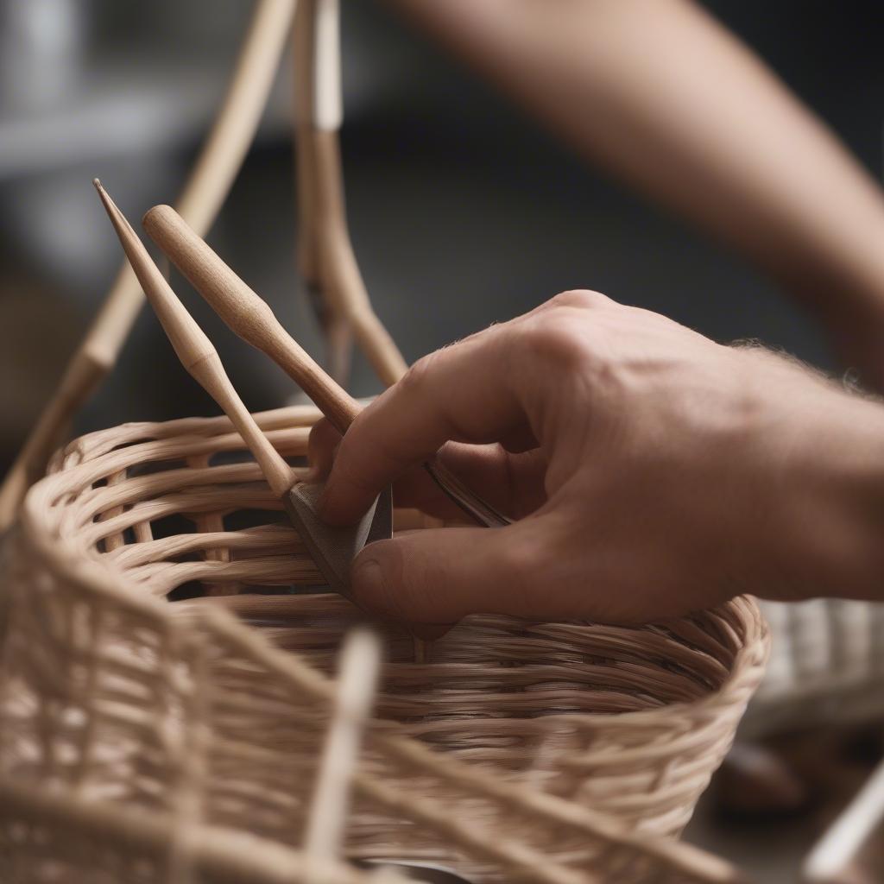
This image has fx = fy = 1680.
Input: As seen in the photo, which lies farther from the camera: the metal blade @ x=334, y=538 or the spot at pixel x=241, y=707? Use a full sentence.
Output: Given the metal blade @ x=334, y=538 and the spot at pixel x=241, y=707, the farther one from the lens is the metal blade @ x=334, y=538.
Input: As seen in the photo, which lies farther from the camera: the packing tool @ x=225, y=394 or the spot at pixel x=672, y=726? Use a full sentence.
Output: Given the packing tool @ x=225, y=394 and the spot at pixel x=672, y=726, the farther one from the lens is the packing tool @ x=225, y=394.
Input: What is the distance between the metal blade @ x=334, y=538 and the spot at pixel x=241, y=707, measured point to point (mm)? Use a full sentence.
Output: Taking depth into account, the metal blade @ x=334, y=538 and the spot at pixel x=241, y=707 are 160 mm apart.
Input: Tell me the distance between the camera and the spot at pixel x=614, y=369. Use mm. Use a full sentence.
Output: The distance from the camera to the spot at pixel x=614, y=369 comes out to 529 mm.
Input: What's the depth to the spot at pixel x=479, y=603 (mm)? Use a full sentence.
Output: The spot at pixel x=479, y=603 is at a depth of 545 mm.
